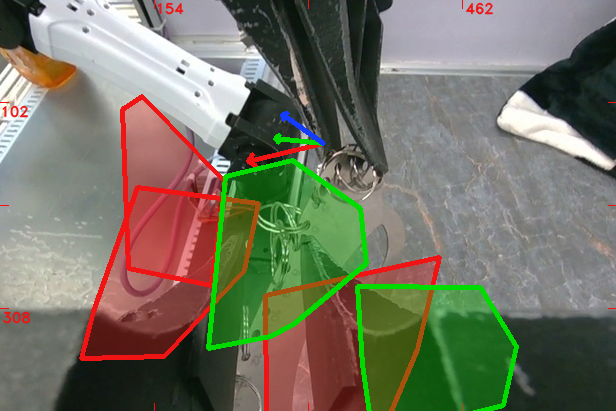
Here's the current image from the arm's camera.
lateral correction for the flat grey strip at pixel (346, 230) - right by 0.03 m
